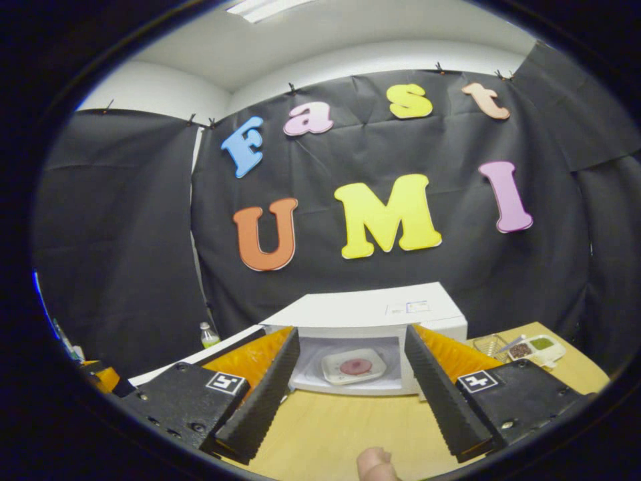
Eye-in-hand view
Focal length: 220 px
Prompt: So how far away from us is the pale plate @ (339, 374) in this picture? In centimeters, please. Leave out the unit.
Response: 44.2

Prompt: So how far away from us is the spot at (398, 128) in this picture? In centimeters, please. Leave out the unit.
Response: 71.1

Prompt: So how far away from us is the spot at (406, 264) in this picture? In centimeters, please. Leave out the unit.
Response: 68.4

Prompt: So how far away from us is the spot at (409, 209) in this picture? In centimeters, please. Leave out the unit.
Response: 69.2

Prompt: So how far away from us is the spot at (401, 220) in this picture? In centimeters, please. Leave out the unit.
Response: 70.2

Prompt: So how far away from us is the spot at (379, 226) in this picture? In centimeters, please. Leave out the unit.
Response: 72.5

